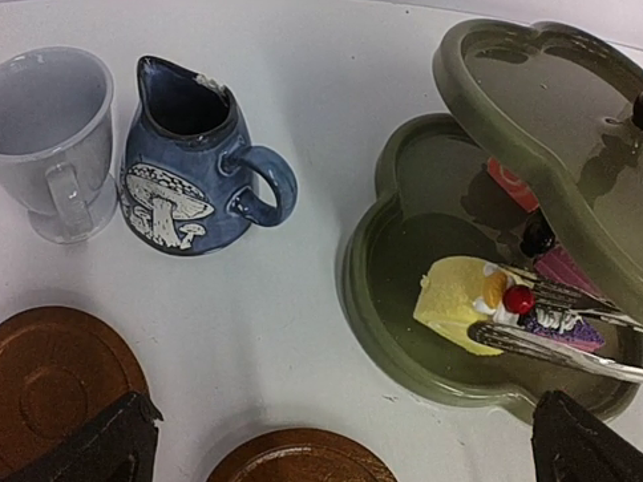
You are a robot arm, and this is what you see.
Prompt: Compared with panning left, does panning the camera right carry more or less chance of the pale cup blocking the middle of the view?
Response: Less

Prompt: To shift a digital zoom from framing the pale cup to framing the yellow cake, which horizontal direction must the view pan in the image, left or right?
Response: Right

Prompt: If the yellow cake were reflected across the gripper in the camera view, which side of the gripper would it end up on, left or right?
Response: Left

